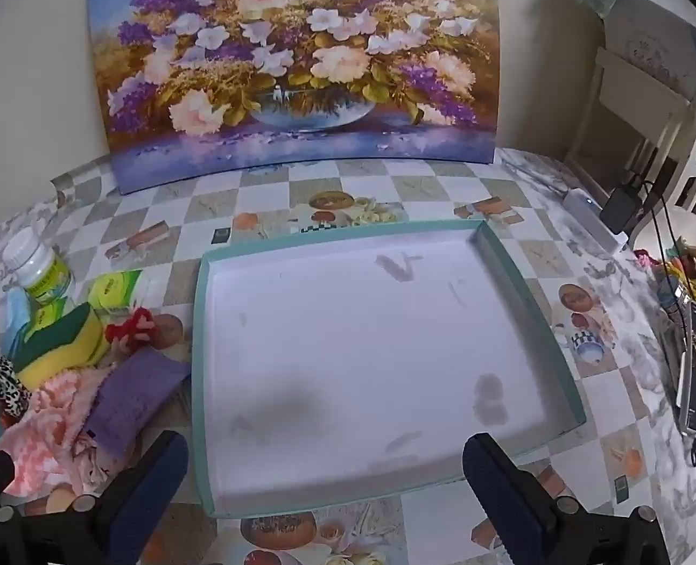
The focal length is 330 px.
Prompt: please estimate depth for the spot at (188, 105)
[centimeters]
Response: Around 38.0 centimeters.

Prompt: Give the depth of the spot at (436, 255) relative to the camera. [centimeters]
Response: Around 33.8 centimeters.

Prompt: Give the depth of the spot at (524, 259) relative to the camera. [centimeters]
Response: Around 34.9 centimeters.

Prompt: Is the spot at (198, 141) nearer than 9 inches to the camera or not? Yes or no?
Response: No.

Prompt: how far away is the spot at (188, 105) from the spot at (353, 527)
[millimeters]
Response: Around 518 millimeters.

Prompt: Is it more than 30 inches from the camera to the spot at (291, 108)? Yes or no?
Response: No.

